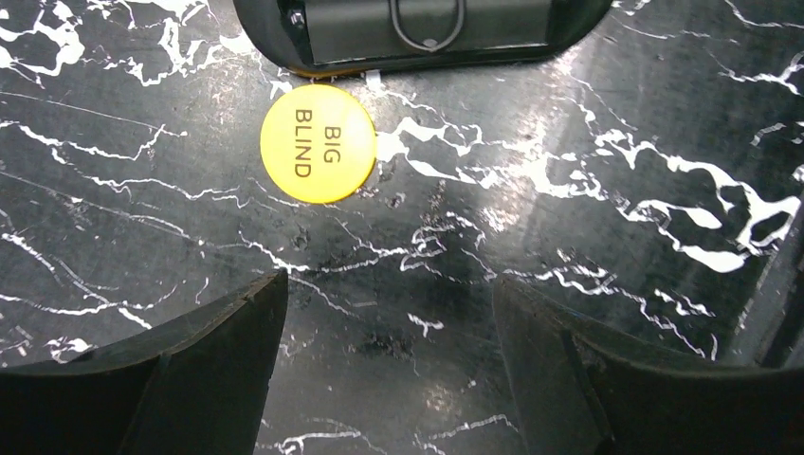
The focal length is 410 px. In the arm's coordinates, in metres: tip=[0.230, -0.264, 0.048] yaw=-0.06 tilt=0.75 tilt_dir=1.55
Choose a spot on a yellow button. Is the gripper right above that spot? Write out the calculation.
Yellow button: pixel (317, 136)
Where the gripper would land: (391, 262)
Error right in the image ≈ -0.031 m
Error up in the image ≈ 0.053 m
Image right, in the arm's axes = (cos(yaw), sin(yaw)) = (cos(-0.06), sin(-0.06)) = (0.998, -0.060)
Image up, in the arm's axes = (-sin(yaw), cos(yaw)) = (0.060, 0.998)
Move = error right · image right + error up · image up = -0.031 · (0.998, -0.060) + 0.053 · (0.060, 0.998) = (-0.028, 0.055) m
Goal = tip + move = (0.230, -0.264) + (-0.028, 0.055) = (0.202, -0.209) m
Distance to move = √((-0.028)² + 0.055²) = 0.062 m
Lined up (within 0.02 m)? 0.062 ≥ 0.02, so no
